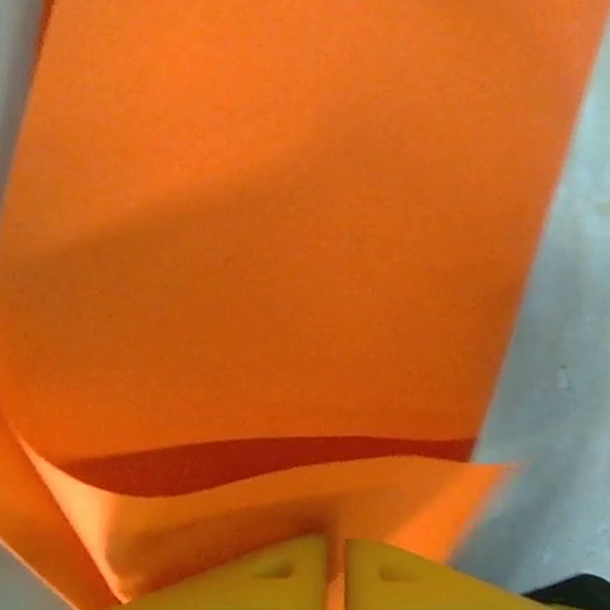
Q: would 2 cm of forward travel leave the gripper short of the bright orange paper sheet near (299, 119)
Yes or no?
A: No.
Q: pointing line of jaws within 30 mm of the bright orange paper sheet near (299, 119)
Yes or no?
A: No.
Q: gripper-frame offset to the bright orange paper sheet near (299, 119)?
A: 0.4 cm to the left, 6.0 cm up, 0.8 cm forward.
